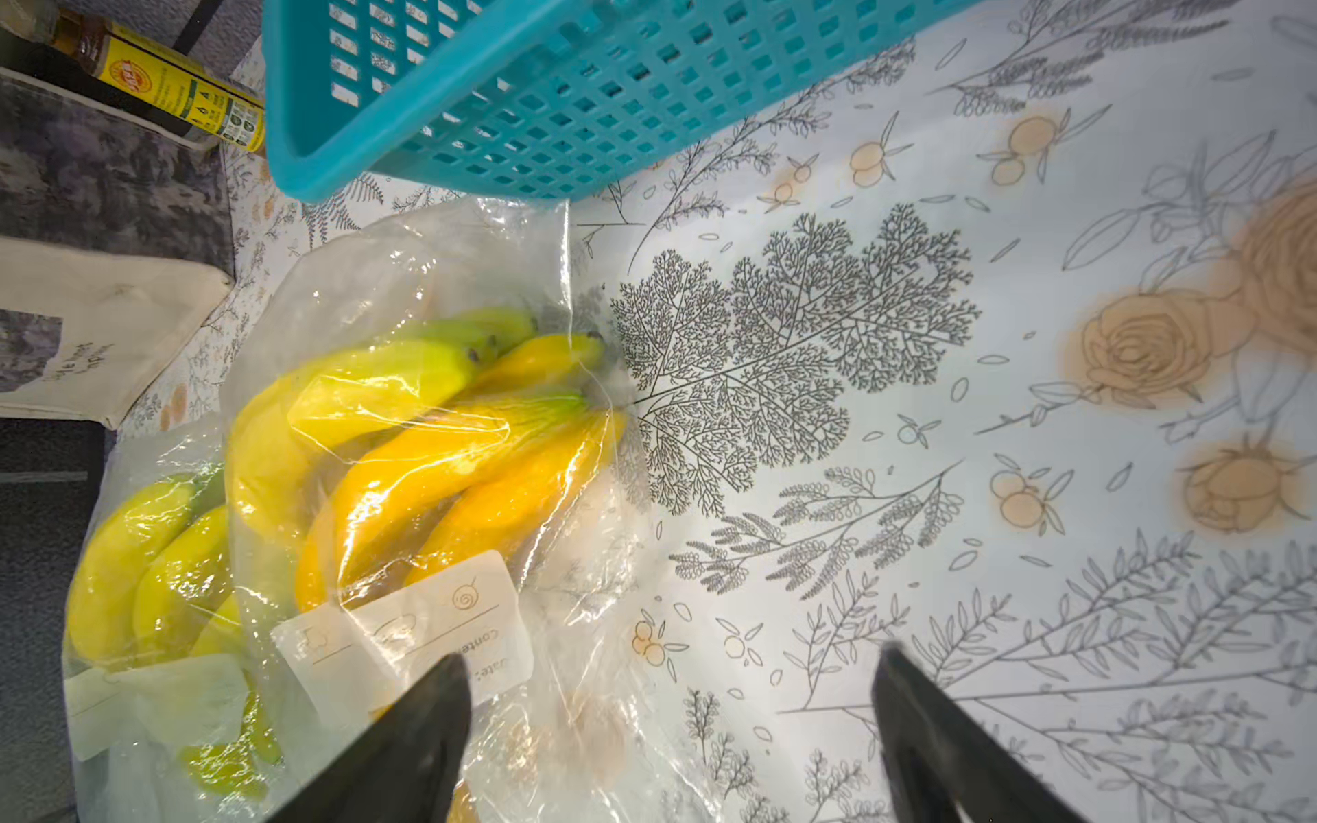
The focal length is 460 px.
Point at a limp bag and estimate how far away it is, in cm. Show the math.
Location: (436, 524)
Opposite edges: (235, 582), (625, 499)
Apparent size = √((625 - 235)² + (582 - 499)²) = 399 px
Actual size ≈ 17.0 cm
Distance = focal length · actual size / apparent size = 460 · 17.0 / 399 = 19.6 cm
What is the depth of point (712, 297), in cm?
19.1
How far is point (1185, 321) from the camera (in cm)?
12.4
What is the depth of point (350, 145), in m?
0.135
